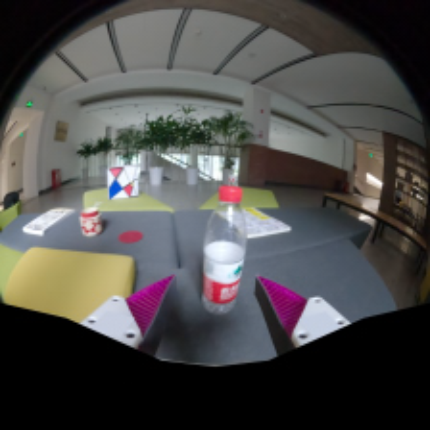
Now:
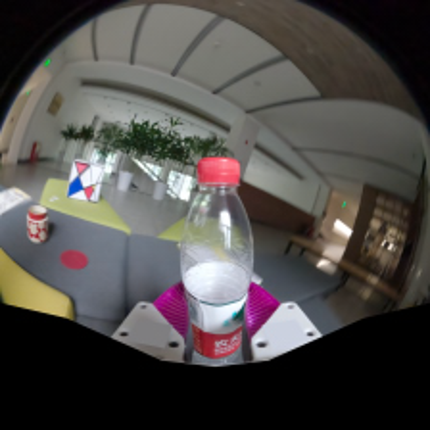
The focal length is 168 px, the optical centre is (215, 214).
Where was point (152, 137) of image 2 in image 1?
[171, 129]
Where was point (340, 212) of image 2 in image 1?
[369, 163]
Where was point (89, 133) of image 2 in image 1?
[106, 144]
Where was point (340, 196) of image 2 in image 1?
[365, 148]
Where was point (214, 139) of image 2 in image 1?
[230, 115]
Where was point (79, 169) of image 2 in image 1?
[115, 174]
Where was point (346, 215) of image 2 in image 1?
[375, 166]
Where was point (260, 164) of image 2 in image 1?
[281, 128]
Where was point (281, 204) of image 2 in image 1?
[311, 164]
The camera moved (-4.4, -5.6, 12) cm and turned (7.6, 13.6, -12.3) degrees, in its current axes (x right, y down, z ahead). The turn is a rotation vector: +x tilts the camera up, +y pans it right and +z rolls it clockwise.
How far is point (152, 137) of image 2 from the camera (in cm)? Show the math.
Same point in image 1: (171, 129)
Lens distortion: too large to triangulate
Depth ~ 316.2 cm
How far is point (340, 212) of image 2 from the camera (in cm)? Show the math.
Same point in image 1: (369, 163)
Lens distortion: too large to triangulate
Depth ~ 673.6 cm
